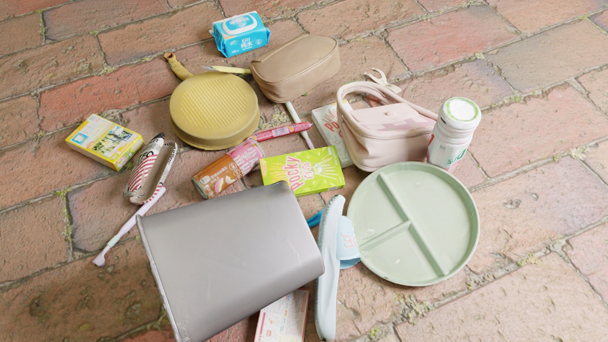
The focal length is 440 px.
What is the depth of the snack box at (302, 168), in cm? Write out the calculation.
Endpoints: (262, 181), (340, 166)
Actual size: about 15.7 cm
Apparent size = sqrt((340 - 262)^2 + (181 - 166)^2) = 79 px
Distance from the camera = focal length * actual size / apparent size = 440 * 15.7 / 79 = 87.4 cm
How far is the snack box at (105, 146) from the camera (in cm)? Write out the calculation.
Endpoints: (77, 127), (133, 155)
Actual size: about 13.3 cm
Apparent size = sqrt((133 - 77)^2 + (155 - 127)^2) = 63 px
Distance from the camera = focal length * actual size / apparent size = 440 * 13.3 / 63 = 92.9 cm
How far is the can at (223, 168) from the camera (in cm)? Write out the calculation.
Endpoints: (196, 191), (261, 146)
Actual size: about 15.5 cm
Apparent size = sqrt((261 - 196)^2 + (191 - 146)^2) = 79 px
Distance from the camera = focal length * actual size / apparent size = 440 * 15.5 / 79 = 86.3 cm
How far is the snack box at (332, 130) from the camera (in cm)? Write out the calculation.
Endpoints: (328, 104), (349, 166)
Actual size: about 13.9 cm
Apparent size = sqrt((349 - 328)^2 + (166 - 104)^2) = 65 px
Distance from the camera = focal length * actual size / apparent size = 440 * 13.9 / 65 = 94.1 cm
